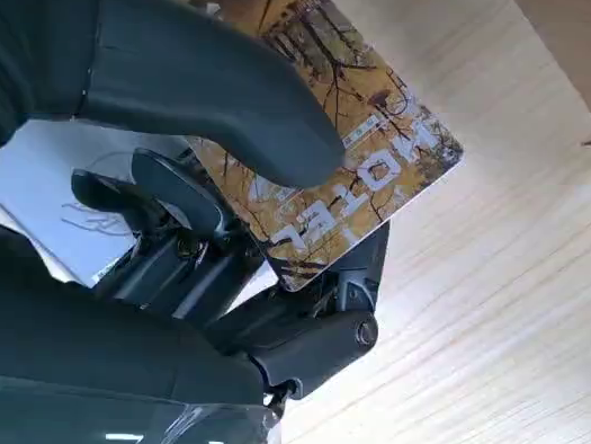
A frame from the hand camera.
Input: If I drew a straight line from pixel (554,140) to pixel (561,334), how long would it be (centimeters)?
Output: Best guess: 9.1 centimeters.
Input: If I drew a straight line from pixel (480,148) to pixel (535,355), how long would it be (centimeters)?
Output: Best guess: 10.6 centimeters.
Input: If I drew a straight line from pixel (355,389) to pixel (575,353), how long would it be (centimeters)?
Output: Best guess: 10.3 centimeters.
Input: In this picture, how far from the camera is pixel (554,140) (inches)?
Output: The camera is 6.6 inches from pixel (554,140).
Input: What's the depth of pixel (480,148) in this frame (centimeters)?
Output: 17.2 centimeters from the camera.
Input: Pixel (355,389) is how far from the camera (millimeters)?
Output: Approximately 236 millimeters.
